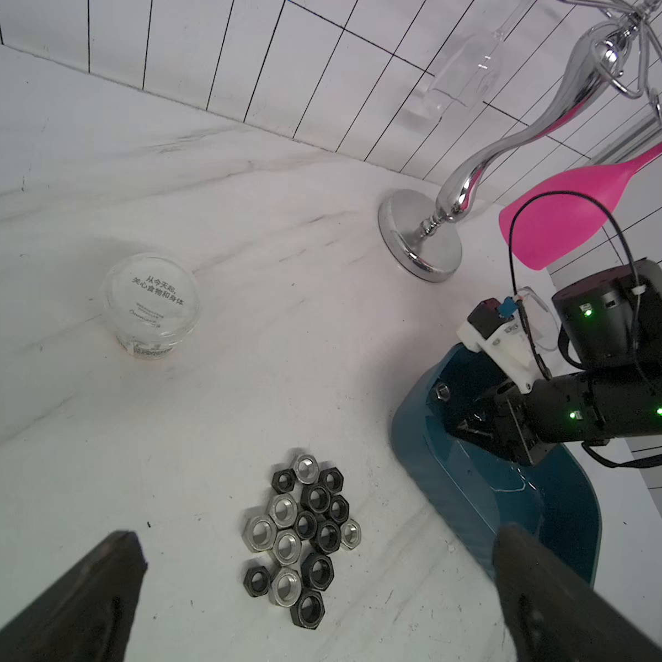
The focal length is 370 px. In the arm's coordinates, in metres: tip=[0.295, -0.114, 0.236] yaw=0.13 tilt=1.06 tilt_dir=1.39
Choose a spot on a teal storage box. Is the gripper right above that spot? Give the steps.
Teal storage box: pixel (428, 470)
Going straight down, the gripper lands at: (160, 552)
Error right in the picture ≈ 0.225 m
Error up in the picture ≈ 0.063 m
Picture right, in the arm's axes = (cos(yaw), sin(yaw)) = (cos(0.13), sin(0.13)) = (0.992, 0.130)
Picture up, in the arm's axes = (-sin(yaw), cos(yaw)) = (-0.130, 0.992)
Move = error right * picture right + error up * picture up = 0.225 * (0.992, 0.130) + 0.063 * (-0.130, 0.992) = (0.215, 0.092) m
Goal = tip + move = (0.295, -0.114) + (0.215, 0.092) = (0.510, -0.022) m
Distance to move = sqrt(0.215^2 + 0.092^2) = 0.234 m
Lined up (within 0.02 m)? 0.234 >= 0.02, so no
